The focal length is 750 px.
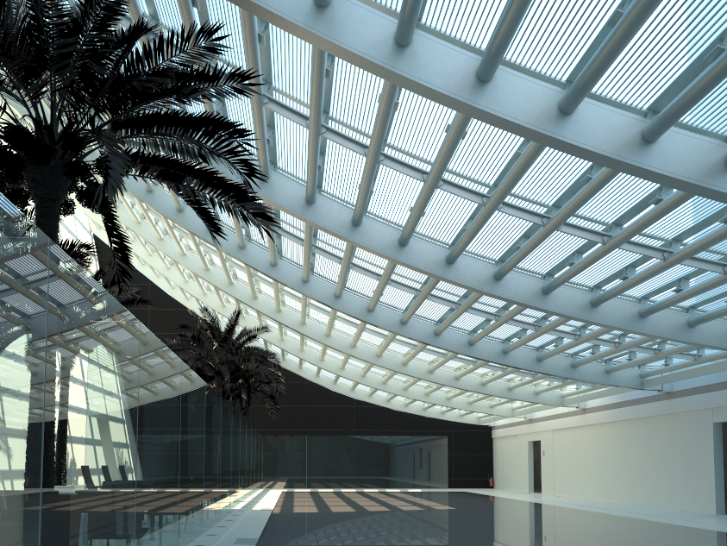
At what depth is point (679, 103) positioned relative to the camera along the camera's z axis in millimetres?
7863

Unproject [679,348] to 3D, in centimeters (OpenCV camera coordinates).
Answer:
(694, 168, 1673)

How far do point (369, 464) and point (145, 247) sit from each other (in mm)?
14781

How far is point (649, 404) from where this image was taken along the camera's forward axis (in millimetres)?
21681

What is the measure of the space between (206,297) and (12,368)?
28.5 metres

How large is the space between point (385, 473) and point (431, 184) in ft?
89.0

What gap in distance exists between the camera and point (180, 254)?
86.8 ft

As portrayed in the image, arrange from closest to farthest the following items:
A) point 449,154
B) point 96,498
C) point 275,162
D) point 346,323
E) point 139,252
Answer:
point 96,498
point 449,154
point 275,162
point 346,323
point 139,252

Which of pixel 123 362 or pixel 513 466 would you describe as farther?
pixel 513 466

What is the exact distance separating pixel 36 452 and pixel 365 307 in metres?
16.0

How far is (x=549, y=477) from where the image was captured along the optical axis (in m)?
29.6

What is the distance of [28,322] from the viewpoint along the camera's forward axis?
444cm

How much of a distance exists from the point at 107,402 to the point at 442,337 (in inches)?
582

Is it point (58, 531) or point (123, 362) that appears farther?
point (123, 362)

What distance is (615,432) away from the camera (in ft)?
78.7

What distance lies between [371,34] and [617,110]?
9.16ft

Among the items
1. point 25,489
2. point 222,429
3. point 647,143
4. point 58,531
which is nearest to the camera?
point 25,489

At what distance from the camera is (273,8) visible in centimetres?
860

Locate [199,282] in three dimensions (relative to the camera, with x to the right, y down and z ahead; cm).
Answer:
(-656, 39, 3031)

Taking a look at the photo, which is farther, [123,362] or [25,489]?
[123,362]

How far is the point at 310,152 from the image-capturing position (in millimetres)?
12324

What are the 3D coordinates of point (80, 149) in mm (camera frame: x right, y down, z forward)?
(-2927, -1253, 8033)

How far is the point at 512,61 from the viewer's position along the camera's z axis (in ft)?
28.8
